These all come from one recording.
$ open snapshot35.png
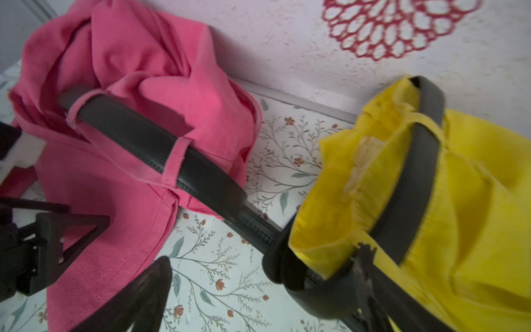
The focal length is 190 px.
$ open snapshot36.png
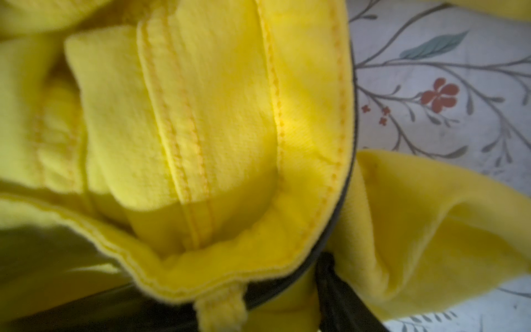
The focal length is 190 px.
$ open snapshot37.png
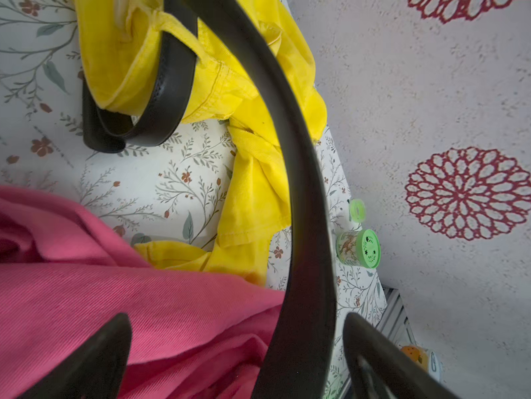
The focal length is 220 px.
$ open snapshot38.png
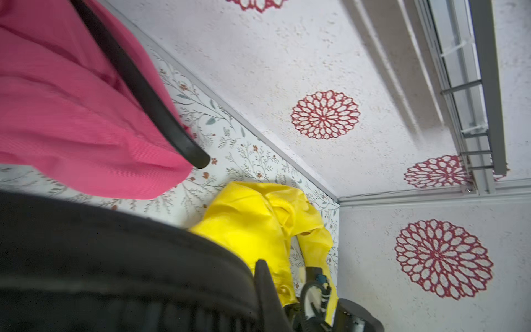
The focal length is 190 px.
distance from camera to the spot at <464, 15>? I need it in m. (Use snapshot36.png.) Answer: Approx. 0.089 meters.
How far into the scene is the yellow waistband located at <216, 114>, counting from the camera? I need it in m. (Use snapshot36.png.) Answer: Approx. 0.061 meters.
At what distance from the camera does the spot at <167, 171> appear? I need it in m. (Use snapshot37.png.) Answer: Approx. 0.253 meters.
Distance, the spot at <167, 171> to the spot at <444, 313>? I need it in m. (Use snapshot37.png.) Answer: Approx. 0.665 meters.
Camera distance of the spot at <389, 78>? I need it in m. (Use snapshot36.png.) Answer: Approx. 0.096 meters.
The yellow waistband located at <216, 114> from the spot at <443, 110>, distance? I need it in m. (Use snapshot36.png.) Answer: Approx. 0.112 meters.
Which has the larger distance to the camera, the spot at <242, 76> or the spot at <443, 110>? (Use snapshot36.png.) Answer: The spot at <443, 110>.
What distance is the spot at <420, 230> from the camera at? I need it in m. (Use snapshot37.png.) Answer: Approx. 0.530 meters.
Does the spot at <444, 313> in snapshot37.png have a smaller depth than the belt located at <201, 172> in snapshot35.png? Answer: No.
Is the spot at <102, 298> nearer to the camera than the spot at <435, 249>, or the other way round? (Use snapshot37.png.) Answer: The spot at <102, 298>.
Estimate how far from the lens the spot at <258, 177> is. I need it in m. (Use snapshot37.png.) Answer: Approx. 0.317 meters.
